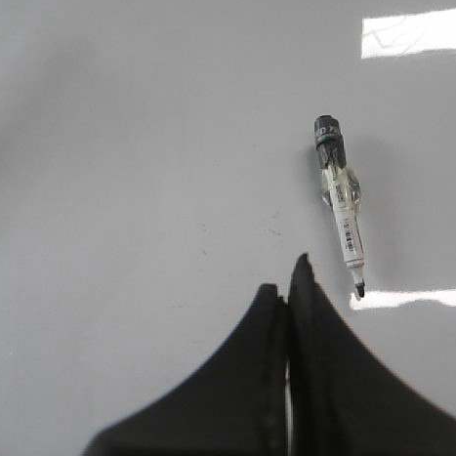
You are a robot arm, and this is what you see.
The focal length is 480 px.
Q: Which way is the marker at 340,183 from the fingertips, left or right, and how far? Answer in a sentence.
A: Measured left/right from the fingertips, the marker at 340,183 sits 3.9 cm right.
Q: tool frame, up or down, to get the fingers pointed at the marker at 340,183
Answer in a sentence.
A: In the gripper's own frame, pointing straight at the marker at 340,183 requires the gripper to move down.
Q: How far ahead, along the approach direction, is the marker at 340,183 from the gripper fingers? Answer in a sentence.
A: Along where the gripper points, the separation between its tips and the marker at 340,183 is 23.8 cm.
